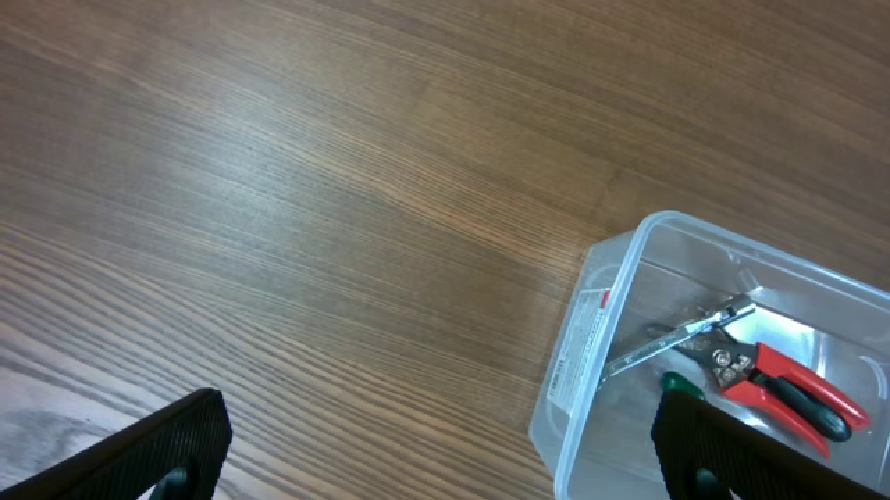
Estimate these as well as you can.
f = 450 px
| gripper approach distance the container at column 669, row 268 | 0.24 m |
| required lateral move for the container | right |
